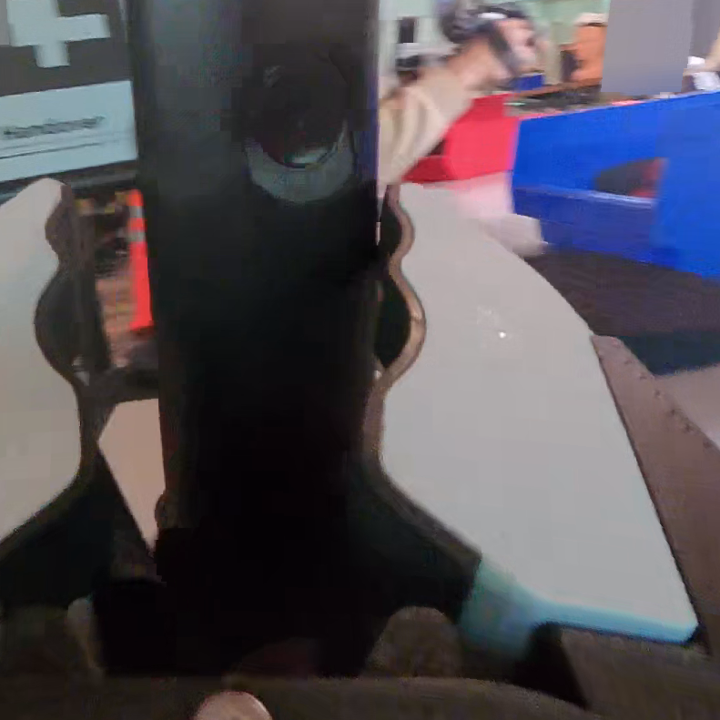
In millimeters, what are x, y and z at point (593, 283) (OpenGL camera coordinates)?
(119, 47, -418)

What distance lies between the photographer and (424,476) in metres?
0.08

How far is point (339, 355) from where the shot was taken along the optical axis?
0.415 feet

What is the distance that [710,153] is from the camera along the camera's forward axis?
433mm

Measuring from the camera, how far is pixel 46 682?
0.179 ft

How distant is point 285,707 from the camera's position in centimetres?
5.7

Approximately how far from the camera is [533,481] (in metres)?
0.08

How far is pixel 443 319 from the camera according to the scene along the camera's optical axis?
9.7cm

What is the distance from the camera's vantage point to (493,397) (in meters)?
0.09

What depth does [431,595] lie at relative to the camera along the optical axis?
76 millimetres

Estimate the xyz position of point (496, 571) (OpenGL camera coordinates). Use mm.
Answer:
(11, -17, -72)
